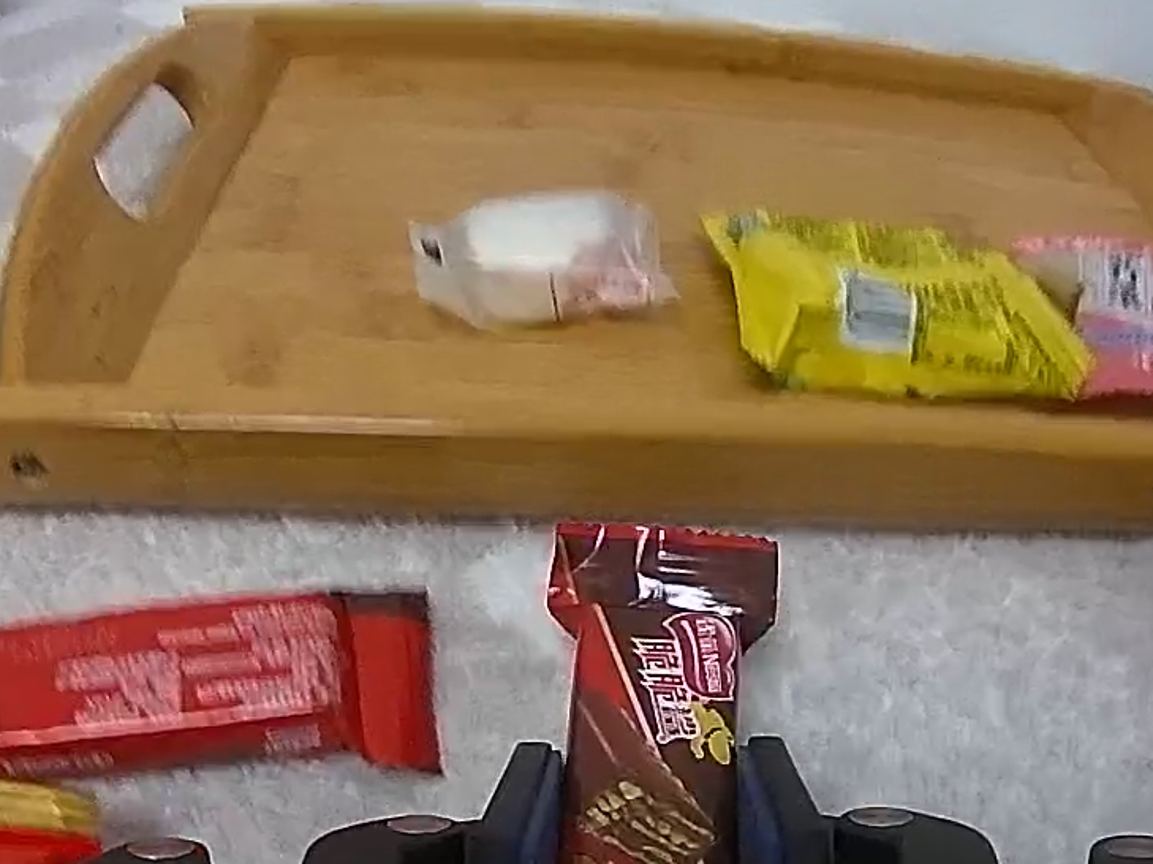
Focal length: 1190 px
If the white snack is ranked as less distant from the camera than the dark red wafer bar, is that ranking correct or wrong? wrong
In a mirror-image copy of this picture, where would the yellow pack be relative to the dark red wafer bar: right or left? left
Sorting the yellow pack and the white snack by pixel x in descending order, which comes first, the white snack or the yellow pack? the yellow pack
